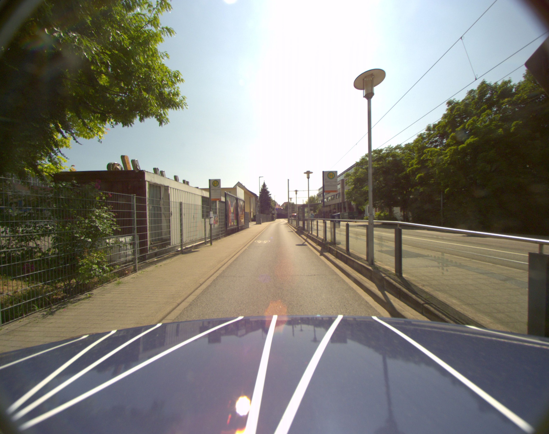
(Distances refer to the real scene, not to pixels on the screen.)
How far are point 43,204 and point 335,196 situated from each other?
8194 centimetres

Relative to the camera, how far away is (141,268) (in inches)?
241

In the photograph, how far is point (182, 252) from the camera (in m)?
7.60

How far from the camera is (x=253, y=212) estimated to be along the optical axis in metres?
56.3

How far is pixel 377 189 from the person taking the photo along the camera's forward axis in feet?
95.2

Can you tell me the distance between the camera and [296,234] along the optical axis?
1825cm

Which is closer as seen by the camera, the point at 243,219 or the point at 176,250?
the point at 176,250

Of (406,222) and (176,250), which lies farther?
(406,222)

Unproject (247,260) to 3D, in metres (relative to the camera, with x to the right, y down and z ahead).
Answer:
(-1.08, 1.61, 7.51)

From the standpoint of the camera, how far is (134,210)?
16.9 ft

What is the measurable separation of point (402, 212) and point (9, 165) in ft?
139

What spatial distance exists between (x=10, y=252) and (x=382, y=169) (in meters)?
34.4

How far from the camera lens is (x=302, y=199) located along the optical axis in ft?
145

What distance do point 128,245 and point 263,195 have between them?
56274 mm

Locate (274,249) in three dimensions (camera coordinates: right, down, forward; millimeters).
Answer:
(-48, 1571, 9956)

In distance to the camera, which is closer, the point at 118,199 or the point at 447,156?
the point at 118,199

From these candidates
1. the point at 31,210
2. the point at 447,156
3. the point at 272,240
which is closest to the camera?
the point at 31,210

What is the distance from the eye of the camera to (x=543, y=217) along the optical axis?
15.7 meters

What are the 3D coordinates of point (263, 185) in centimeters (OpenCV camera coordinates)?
(-381, -1060, 6137)

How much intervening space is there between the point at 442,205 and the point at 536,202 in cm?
688

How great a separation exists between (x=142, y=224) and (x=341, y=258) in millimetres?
6029

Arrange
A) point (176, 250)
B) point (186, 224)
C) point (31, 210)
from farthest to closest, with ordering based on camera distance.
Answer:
1. point (186, 224)
2. point (176, 250)
3. point (31, 210)

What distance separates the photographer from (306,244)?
38.1ft
